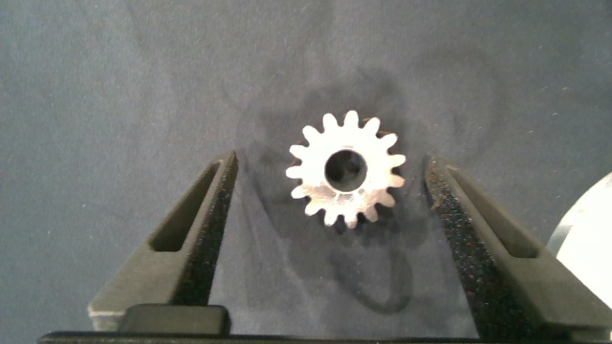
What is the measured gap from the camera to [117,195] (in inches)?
5.64

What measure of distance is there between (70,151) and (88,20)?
58 millimetres

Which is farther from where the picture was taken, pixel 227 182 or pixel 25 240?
pixel 25 240

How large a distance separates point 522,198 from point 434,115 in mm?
53

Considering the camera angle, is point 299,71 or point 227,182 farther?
point 299,71

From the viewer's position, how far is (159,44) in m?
0.132

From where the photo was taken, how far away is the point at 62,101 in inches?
5.43

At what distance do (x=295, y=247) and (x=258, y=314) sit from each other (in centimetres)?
4.0

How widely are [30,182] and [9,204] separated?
0.016 metres

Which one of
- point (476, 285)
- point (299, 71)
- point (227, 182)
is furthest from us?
point (299, 71)

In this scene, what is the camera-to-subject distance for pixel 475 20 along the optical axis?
0.405ft

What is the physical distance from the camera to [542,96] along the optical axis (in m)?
0.127

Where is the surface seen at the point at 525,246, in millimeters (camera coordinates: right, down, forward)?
(57, 19, 80)

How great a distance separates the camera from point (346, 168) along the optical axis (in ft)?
0.422

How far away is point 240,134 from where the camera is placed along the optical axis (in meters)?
0.136

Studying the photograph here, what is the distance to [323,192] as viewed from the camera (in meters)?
0.119

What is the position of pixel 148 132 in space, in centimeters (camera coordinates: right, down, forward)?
(-7.0, -1.8, 13.8)

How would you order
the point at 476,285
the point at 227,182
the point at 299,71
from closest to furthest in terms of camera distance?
the point at 476,285 < the point at 227,182 < the point at 299,71

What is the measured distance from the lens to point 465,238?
0.298ft

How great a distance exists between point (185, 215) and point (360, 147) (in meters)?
0.065

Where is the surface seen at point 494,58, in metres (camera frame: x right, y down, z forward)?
(0.077, -0.046, 0.125)

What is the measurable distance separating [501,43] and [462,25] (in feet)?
0.058

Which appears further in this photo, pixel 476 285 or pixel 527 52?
pixel 527 52
